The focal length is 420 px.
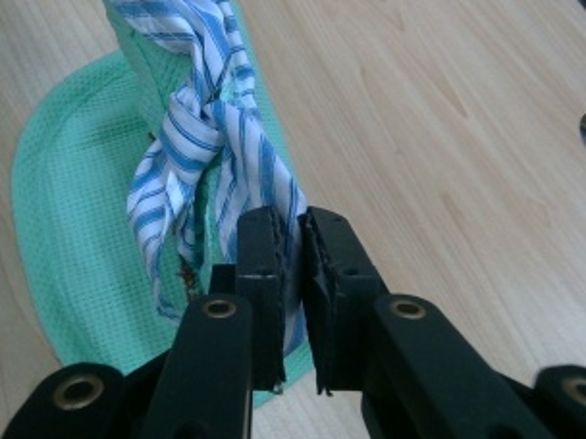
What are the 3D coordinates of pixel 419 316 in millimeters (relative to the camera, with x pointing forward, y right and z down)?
(69, 20, 15)

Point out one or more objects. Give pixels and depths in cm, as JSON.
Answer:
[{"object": "knot", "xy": [207, 120], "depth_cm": 9.9}, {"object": "green cloth", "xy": [68, 224], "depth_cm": 17.0}]

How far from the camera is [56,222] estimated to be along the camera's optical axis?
0.555ft

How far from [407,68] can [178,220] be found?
0.719ft

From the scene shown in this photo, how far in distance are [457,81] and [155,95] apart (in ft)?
0.736

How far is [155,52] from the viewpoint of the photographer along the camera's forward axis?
4.31 inches

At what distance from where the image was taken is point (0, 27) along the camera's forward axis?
19.1cm

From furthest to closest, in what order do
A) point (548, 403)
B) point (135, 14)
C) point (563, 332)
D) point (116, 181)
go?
point (563, 332) → point (116, 181) → point (135, 14) → point (548, 403)

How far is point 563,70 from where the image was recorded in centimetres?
32.6

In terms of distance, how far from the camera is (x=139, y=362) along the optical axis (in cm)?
16.2

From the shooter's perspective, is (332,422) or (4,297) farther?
(332,422)

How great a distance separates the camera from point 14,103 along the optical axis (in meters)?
0.181

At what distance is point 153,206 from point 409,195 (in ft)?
0.554

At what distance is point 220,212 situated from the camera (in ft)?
0.324

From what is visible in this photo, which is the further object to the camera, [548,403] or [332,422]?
[332,422]

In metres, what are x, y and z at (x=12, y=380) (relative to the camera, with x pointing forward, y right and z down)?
(0.148, -0.106, 0.061)

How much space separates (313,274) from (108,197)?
131mm

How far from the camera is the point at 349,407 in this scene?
7.49 inches
